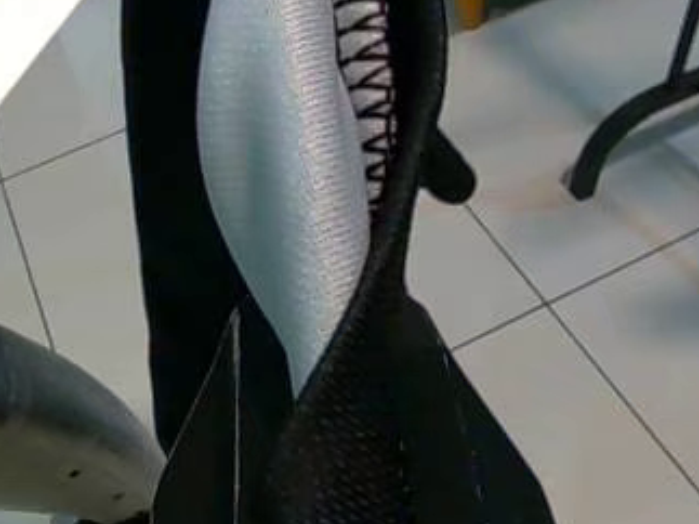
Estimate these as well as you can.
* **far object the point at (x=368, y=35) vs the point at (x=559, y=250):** point at (x=559, y=250)
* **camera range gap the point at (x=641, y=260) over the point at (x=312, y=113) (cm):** 95.3
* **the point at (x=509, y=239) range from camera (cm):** 105.9
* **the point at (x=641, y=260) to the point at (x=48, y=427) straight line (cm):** 76.1
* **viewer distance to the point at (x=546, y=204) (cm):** 108.1
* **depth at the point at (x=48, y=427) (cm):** 43.9
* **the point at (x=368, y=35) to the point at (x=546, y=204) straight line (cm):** 103.1
